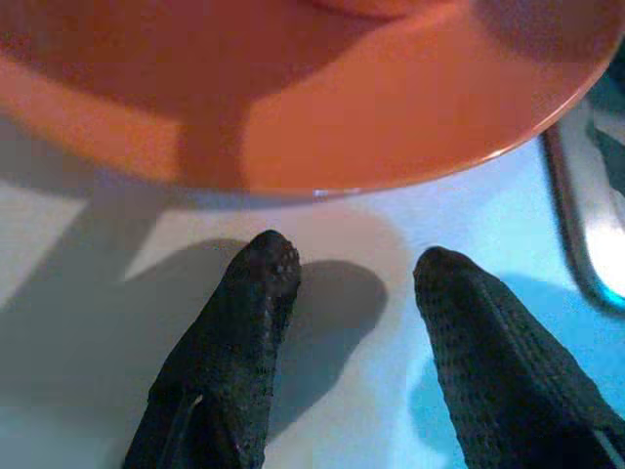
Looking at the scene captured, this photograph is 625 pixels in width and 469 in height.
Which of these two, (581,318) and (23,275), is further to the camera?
(581,318)

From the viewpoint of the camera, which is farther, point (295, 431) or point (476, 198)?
point (476, 198)

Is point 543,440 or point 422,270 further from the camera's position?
point 422,270

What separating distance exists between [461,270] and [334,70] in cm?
7.7

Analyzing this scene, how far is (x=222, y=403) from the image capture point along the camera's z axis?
5.8 cm

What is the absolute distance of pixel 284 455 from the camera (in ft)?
0.309

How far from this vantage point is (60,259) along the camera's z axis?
10.0 centimetres

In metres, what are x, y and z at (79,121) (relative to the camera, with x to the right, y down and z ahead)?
(-0.056, -0.027, 0.092)

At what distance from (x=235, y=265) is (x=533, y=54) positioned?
0.127 m

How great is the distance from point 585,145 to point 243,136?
12.4 centimetres

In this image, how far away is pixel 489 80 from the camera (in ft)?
0.437

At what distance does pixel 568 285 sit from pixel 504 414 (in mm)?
87

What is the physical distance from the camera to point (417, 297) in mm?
98

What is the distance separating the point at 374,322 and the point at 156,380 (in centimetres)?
6.3

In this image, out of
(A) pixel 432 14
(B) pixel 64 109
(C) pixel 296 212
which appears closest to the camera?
(B) pixel 64 109

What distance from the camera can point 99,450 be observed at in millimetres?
86

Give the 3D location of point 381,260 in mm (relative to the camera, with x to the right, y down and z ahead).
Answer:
(19, 7, 116)

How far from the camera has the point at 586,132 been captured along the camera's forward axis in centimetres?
14.4

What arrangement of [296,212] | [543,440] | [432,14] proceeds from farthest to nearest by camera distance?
[432,14], [296,212], [543,440]

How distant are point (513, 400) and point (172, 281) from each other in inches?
3.20

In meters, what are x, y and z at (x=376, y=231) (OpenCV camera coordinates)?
(0.018, -0.001, 0.118)

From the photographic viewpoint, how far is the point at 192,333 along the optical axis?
0.068 m

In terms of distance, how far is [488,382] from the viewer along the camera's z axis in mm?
65
